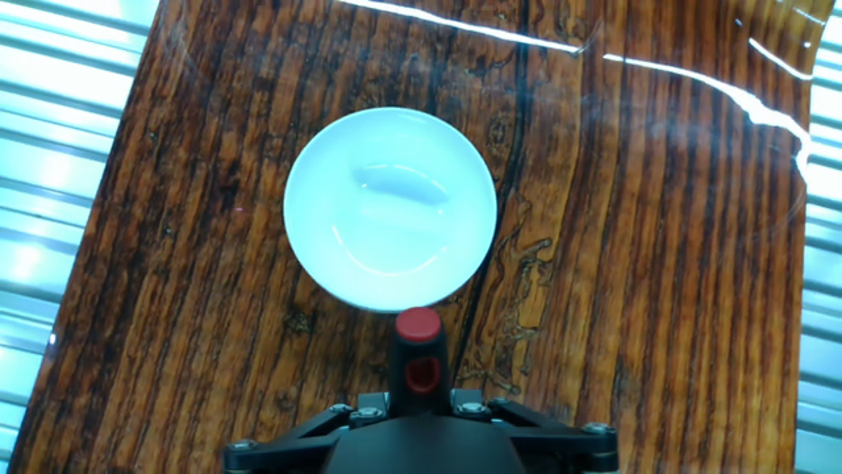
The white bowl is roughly 15.5 cm across.
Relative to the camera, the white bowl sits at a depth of 49.7 cm.
